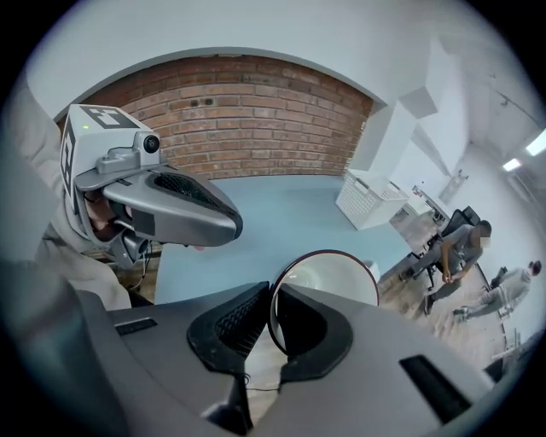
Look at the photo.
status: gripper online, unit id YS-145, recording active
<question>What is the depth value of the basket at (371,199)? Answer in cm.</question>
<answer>Its depth is about 46.5 cm.</answer>
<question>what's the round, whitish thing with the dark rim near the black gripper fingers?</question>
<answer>it looks like a white cup or mug with a dark rim.</answer>
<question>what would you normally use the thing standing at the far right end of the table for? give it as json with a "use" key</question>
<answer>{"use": "storing or carrying small items"}</answer>
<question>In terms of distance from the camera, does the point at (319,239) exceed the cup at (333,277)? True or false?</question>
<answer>true</answer>
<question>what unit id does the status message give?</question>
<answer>the unit id is YS-145.</answer>
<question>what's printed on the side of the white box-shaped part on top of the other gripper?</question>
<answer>a black and white square marker pattern</answer>
